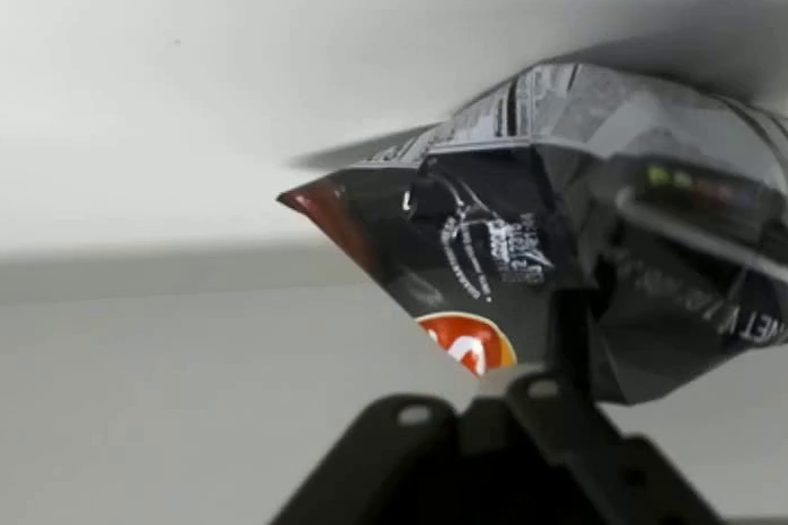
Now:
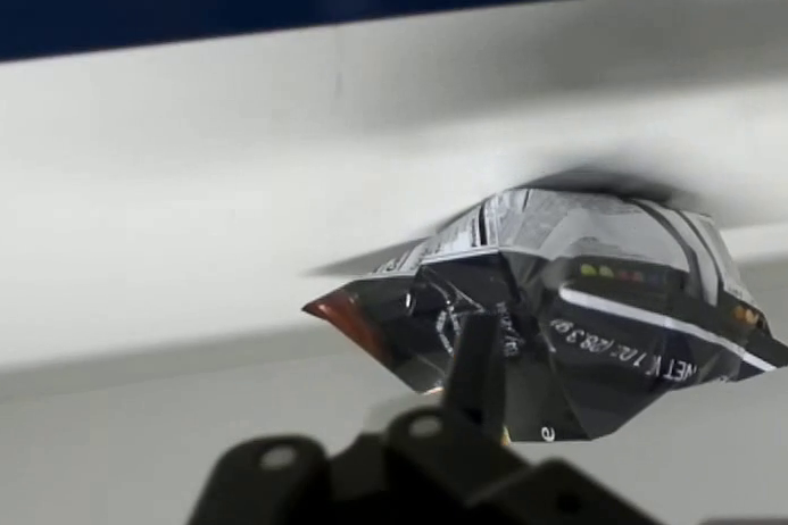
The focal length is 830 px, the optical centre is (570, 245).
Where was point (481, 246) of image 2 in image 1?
[508, 136]
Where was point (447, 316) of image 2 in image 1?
[456, 224]
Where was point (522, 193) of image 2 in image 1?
[568, 69]
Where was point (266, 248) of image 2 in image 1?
[235, 119]
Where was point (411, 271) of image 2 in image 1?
[414, 162]
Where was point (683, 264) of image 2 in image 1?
[780, 182]
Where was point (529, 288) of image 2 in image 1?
[569, 196]
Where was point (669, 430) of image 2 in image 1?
[706, 409]
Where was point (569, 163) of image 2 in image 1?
[632, 29]
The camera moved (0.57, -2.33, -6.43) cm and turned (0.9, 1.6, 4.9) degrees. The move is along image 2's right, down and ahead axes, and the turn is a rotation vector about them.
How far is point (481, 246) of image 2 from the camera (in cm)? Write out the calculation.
Same point in image 1: (508, 136)
Lens distortion: small
Corrected for the turn = (508, 136) rotated by (-0.9, -1.6, -4.9) degrees = (476, 156)
Shift in y = 156 - 246 = -90 px
Pixels from centre = 156 - 245 = -89 px
Depth = (focal length * move down - pixels from centre * move ahead) / shift = (830 * (-2.33) - (-89) * (-6.43)) / (-90) = (-1933.9 - 572.27) / (-90) = -2506.17 / (-90) = 27.8 cm
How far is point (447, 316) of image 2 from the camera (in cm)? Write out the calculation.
Same point in image 1: (456, 224)
Lens distortion: small
Corrected for the turn = (456, 224) rotated by (-0.9, -1.6, -4.9) degrees = (432, 248)
Shift in y = 248 - 316 = -68 px
Pixels from centre = 248 - 245 = 3 px
Depth = (focal length * move down - pixels from centre * move ahead) / shift = (830 * (-2.33) - 3 * (-6.43)) / (-68) = (-1933.9 - (-19.29)) / (-68) = -1914.61 / (-68) = 28.2 cm
